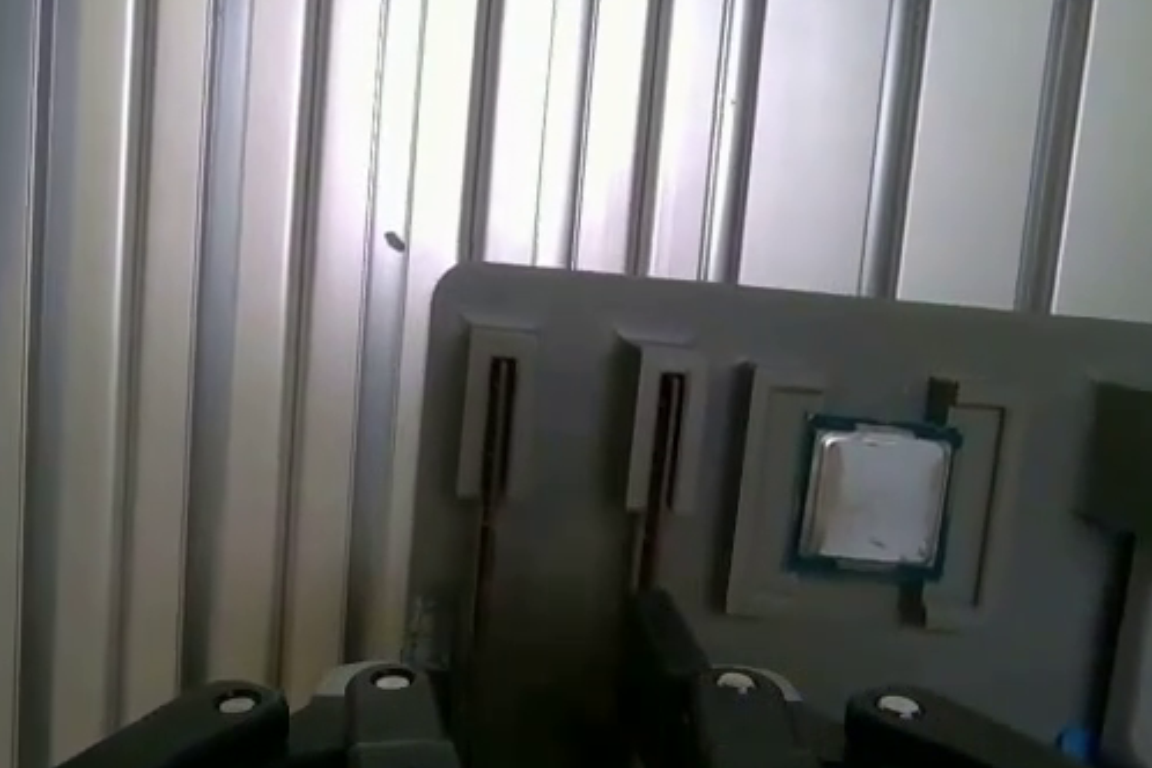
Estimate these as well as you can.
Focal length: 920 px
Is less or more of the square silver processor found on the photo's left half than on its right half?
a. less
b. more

a.

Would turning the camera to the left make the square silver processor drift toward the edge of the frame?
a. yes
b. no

a.

